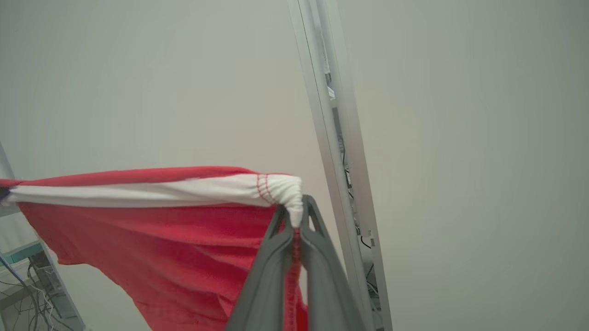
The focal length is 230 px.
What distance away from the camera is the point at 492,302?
38.9 centimetres

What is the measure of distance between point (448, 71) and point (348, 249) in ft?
1.128

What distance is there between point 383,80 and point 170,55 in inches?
16.51

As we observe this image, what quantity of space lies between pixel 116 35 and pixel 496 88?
69.3cm

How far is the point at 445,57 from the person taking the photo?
0.325 m

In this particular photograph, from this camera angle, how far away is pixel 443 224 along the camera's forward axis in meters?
0.385

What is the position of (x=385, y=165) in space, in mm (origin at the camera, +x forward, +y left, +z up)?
(394, -160, 32)

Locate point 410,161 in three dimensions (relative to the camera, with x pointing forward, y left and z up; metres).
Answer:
(0.378, -0.196, 0.037)

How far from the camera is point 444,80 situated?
0.333m

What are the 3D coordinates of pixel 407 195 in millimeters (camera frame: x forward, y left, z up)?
(395, -198, -21)

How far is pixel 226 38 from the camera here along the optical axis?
41.9 cm

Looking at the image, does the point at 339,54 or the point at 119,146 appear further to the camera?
the point at 119,146

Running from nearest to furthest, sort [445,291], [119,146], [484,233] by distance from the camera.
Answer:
[484,233] → [445,291] → [119,146]

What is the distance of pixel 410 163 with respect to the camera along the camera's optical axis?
1.244 ft

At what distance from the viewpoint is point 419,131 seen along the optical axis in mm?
362

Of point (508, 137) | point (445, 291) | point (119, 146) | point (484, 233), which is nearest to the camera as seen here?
point (508, 137)

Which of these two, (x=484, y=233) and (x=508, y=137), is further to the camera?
(x=484, y=233)

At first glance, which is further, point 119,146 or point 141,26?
point 119,146

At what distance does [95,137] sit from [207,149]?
0.281m

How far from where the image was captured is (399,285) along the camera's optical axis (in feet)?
1.449

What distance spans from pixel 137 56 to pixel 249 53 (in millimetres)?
247

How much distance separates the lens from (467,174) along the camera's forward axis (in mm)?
354

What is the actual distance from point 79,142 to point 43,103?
0.425ft
